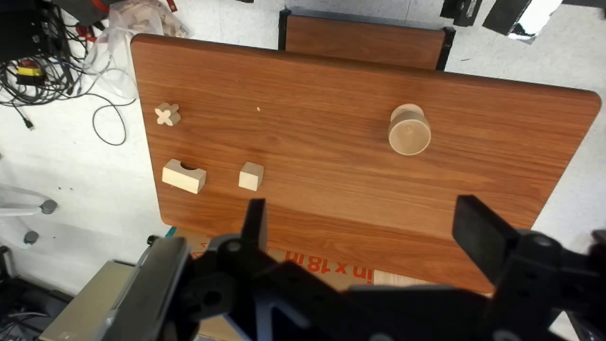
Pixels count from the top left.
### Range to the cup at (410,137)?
0.404 m

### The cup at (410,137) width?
0.046 m

